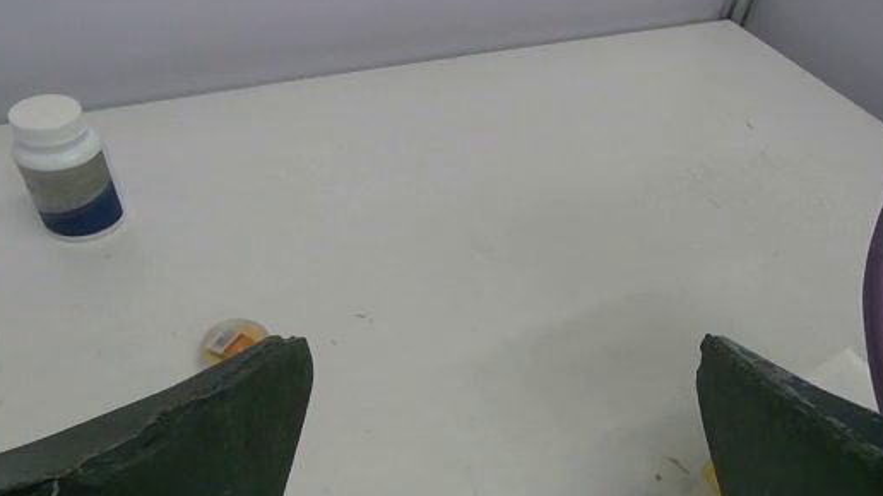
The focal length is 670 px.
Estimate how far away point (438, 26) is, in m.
0.687
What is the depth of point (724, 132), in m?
0.658
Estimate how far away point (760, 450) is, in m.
0.111
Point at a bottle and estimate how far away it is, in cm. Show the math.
Location: (59, 153)
Opposite edges: (33, 97), (96, 236)
Size in pixels = sqrt((96 - 33)^2 + (236 - 97)^2) = 153 px
True size ≈ 9.4 cm
Distance from the camera = focal length * true size / size in pixels = 670 * 9.4 / 153 = 41.2 cm
